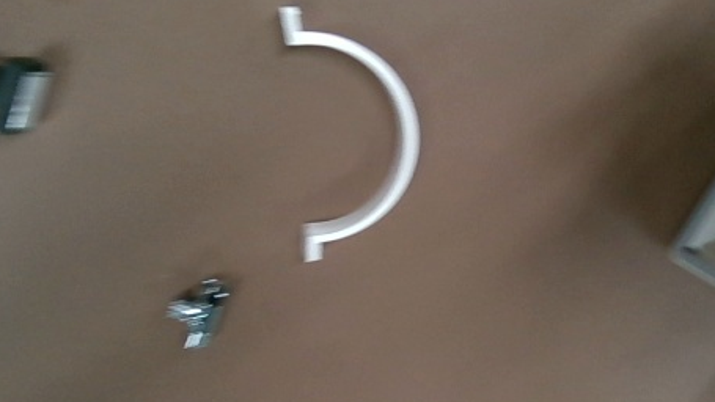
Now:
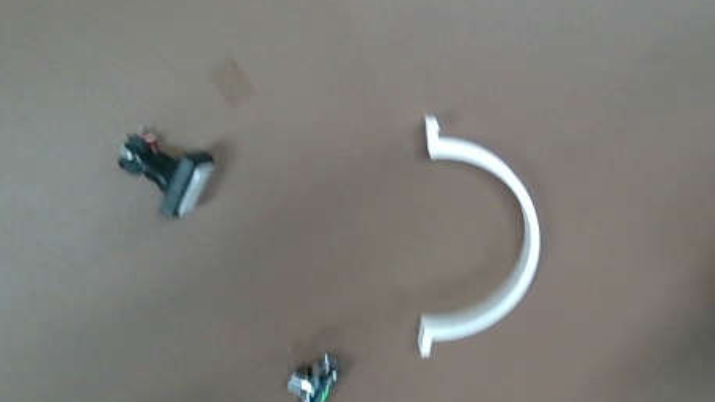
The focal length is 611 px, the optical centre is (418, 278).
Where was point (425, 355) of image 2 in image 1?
[314, 261]
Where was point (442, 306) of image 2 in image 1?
[324, 214]
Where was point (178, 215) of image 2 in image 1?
[15, 132]
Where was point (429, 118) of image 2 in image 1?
[288, 9]
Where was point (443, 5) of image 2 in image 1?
out of view
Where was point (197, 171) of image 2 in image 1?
[30, 81]
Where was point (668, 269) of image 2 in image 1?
[542, 150]
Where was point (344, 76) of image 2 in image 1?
out of view
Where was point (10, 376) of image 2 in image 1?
out of view
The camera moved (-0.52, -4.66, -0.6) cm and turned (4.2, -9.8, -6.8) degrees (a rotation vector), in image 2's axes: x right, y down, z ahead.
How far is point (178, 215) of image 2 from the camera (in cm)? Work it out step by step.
In image 1: (15, 132)
Lens distortion: small
Without the rotation = (15, 132) rotated by (-4.2, 9.8, 6.8) degrees = (171, 153)
Shift in y = 153 - 215 = -62 px
Pixels from centre = 153 - 278 = -125 px
Depth = (focal length × move down - pixels from centre × move ahead) / shift = (611 × (-4.66) - (-125) × (-0.6)) / (-62) = (-2847.26 - 75) / (-62) = -2922.26 / (-62) = 47.1 cm
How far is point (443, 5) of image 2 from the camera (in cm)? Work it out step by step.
In image 1: out of view, so can't triangulate
Depth ≈ 43.6 cm
